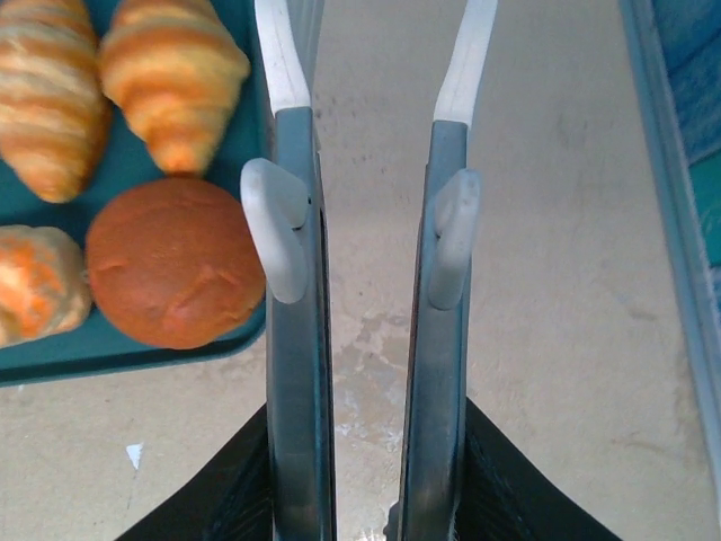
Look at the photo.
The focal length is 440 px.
Question: Say the golden-orange toy pastry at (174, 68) is blown leftward. Does it drift toward the edge or the middle of the image?
Answer: the edge

Question: If I slice the image with a vertical cut through the gripper, which piece, right or left, would not contain the golden-orange toy pastry?
Answer: right

